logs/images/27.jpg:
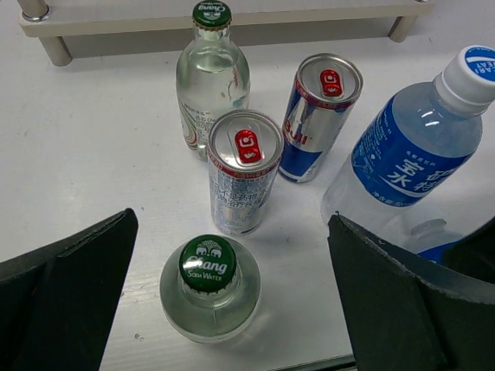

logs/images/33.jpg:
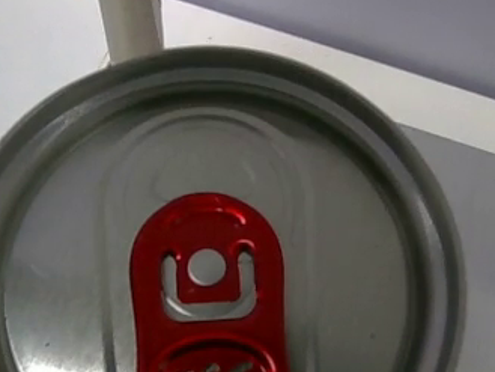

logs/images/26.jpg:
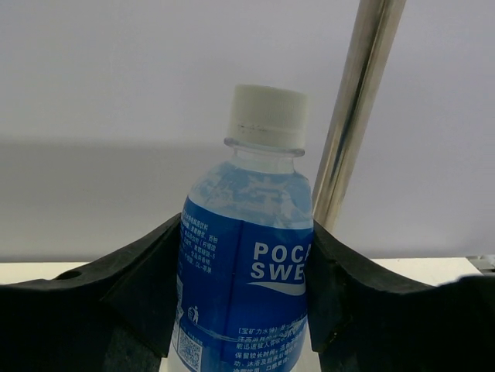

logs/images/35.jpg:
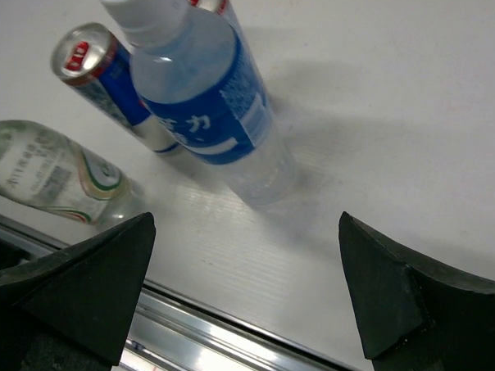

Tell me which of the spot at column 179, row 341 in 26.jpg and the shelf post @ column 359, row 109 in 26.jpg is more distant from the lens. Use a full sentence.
Of the two, the spot at column 179, row 341 in 26.jpg and the shelf post @ column 359, row 109 in 26.jpg, the farther is the shelf post @ column 359, row 109 in 26.jpg.
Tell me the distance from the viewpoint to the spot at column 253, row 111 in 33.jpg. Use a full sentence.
In camera coordinates, the spot at column 253, row 111 in 33.jpg has a depth of 83 mm.
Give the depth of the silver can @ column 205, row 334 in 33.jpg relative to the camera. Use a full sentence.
The silver can @ column 205, row 334 in 33.jpg appears at a camera distance of 71 mm.
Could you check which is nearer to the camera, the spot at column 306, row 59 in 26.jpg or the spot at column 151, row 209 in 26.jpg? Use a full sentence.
Out of the spot at column 306, row 59 in 26.jpg and the spot at column 151, row 209 in 26.jpg, closest to the camera is the spot at column 306, row 59 in 26.jpg.
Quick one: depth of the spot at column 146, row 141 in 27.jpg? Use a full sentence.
From the lens, the spot at column 146, row 141 in 27.jpg is about 376 mm away.
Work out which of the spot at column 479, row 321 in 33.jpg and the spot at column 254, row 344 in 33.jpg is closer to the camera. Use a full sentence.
The nearer to the camera, of the spot at column 479, row 321 in 33.jpg and the spot at column 254, row 344 in 33.jpg, is the spot at column 254, row 344 in 33.jpg.
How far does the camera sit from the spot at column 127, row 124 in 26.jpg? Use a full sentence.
The distance from the camera to the spot at column 127, row 124 in 26.jpg is 302 mm.
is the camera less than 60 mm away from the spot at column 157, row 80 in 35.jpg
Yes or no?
No
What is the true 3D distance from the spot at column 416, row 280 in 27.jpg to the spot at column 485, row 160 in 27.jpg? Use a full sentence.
The estimated distance from the spot at column 485, row 160 in 27.jpg to the spot at column 416, row 280 in 27.jpg is 406 mm.
